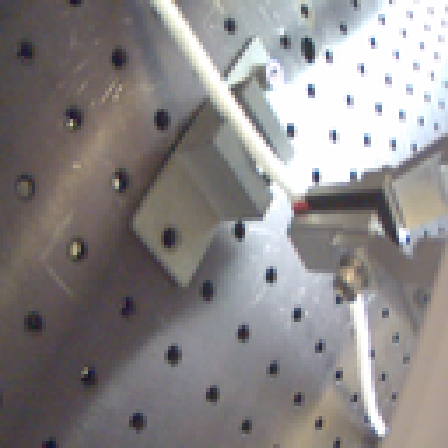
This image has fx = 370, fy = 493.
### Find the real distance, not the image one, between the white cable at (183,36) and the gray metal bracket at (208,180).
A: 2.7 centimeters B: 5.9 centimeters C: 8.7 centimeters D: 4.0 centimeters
D

